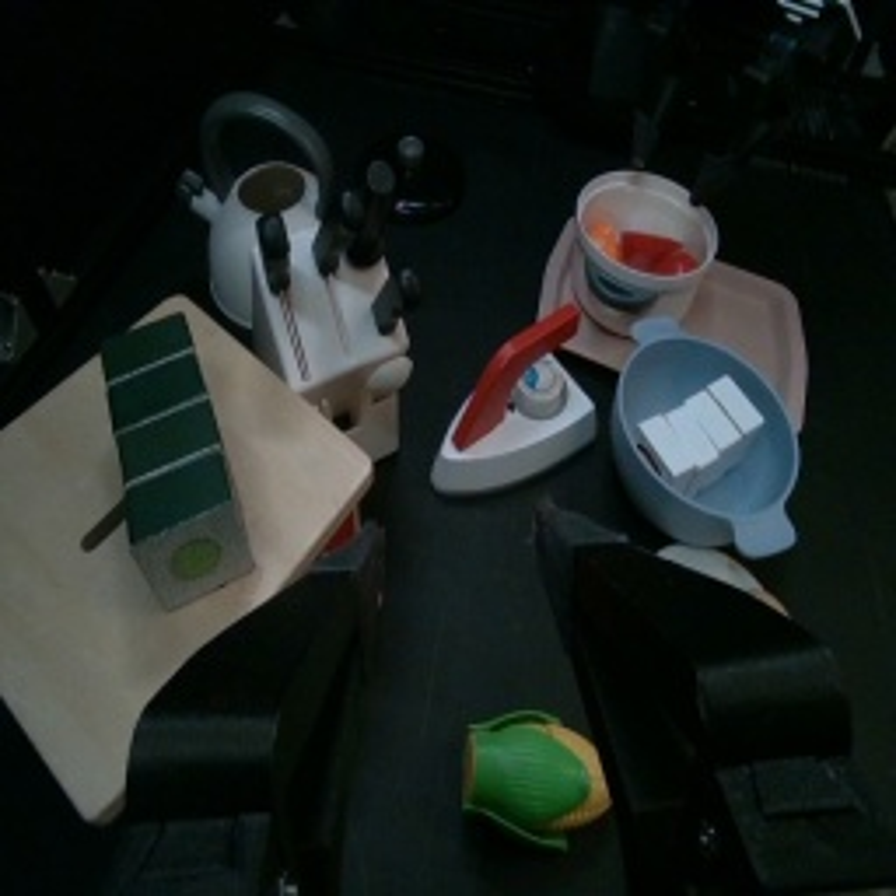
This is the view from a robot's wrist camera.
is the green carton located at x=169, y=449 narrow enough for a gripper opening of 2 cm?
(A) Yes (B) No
B
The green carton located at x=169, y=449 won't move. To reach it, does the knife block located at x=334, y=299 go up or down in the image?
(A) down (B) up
A
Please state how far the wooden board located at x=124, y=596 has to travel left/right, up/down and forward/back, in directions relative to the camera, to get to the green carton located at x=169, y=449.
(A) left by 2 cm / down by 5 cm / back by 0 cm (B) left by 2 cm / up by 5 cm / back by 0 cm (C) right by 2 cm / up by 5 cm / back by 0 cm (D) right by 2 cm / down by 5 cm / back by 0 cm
C
